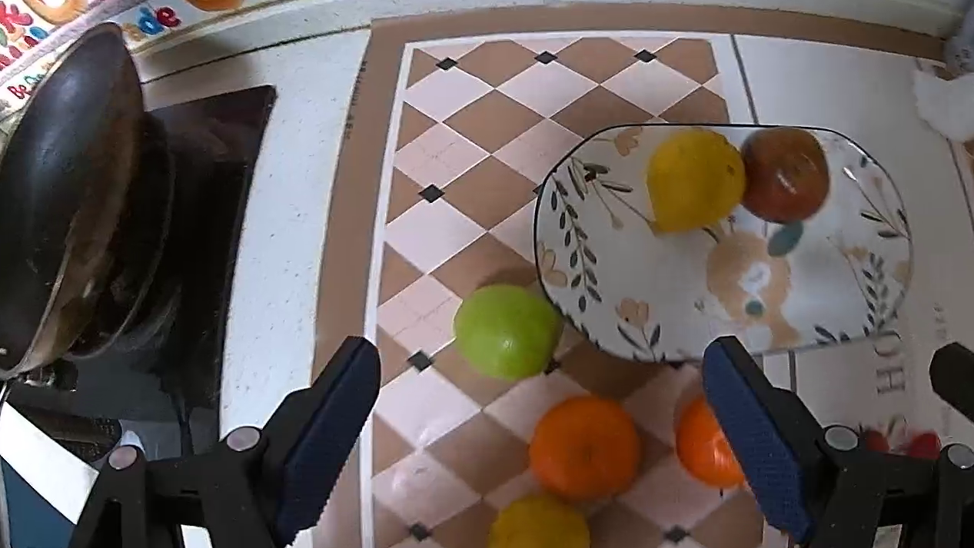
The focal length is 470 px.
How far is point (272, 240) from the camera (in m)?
0.333
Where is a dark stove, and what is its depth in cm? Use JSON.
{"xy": [156, 383], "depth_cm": 28.8}
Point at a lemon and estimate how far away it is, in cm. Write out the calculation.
Pixel: (694, 175)
Edge pixels: (685, 128), (705, 225)
Apparent span = sqrt((705 - 685)^2 + (225 - 128)^2) = 99 px
True span: about 6.0 cm
Depth = focal length * true span / apparent span = 470 * 6.0 / 99 = 28.5 cm
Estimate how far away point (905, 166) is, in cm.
32.0
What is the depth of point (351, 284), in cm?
31.7
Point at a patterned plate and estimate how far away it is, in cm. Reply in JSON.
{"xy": [826, 279], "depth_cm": 28.5}
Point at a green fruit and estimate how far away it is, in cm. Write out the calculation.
Pixel: (506, 331)
Edge pixels: (456, 312), (554, 351)
Apparent span = sqrt((554 - 456)^2 + (351 - 312)^2) = 105 px
True span: about 5.9 cm
Depth = focal length * true span / apparent span = 470 * 5.9 / 105 = 26.4 cm
